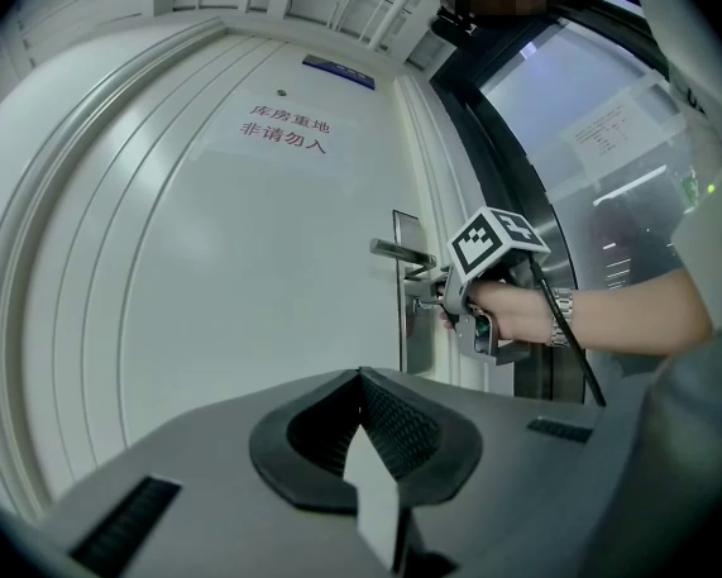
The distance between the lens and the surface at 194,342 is 19.6 cm.
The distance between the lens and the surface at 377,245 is 26.3 cm.
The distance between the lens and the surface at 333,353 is 27.6 cm.
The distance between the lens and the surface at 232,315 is 22.5 cm.
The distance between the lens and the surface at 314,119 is 35.1 cm.
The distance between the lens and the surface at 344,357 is 28.3 cm.
